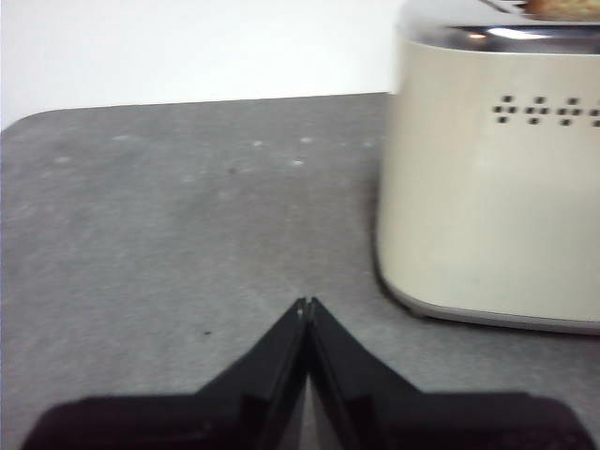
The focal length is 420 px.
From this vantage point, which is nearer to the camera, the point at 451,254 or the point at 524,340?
the point at 451,254

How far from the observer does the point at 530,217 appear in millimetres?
214

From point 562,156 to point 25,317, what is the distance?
1.120ft

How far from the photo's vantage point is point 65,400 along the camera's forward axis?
239 mm

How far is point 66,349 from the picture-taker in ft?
0.890

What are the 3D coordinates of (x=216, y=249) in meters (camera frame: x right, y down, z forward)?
(-0.076, 0.020, 0.355)

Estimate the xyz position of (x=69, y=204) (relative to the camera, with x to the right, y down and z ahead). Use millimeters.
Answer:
(-238, -21, 429)

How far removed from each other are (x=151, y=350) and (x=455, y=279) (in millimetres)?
190

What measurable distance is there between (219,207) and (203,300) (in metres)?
0.132

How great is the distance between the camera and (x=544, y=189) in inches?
8.05

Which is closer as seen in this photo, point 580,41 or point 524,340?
point 580,41

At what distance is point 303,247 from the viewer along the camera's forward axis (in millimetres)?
353

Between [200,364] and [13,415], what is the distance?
101mm

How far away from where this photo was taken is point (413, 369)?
9.78 inches

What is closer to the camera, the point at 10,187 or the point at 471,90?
the point at 471,90

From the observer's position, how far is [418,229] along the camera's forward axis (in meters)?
0.241

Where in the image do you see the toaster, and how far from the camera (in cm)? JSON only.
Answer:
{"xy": [487, 187], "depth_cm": 21.0}

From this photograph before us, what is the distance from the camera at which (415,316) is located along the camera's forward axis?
0.283 meters
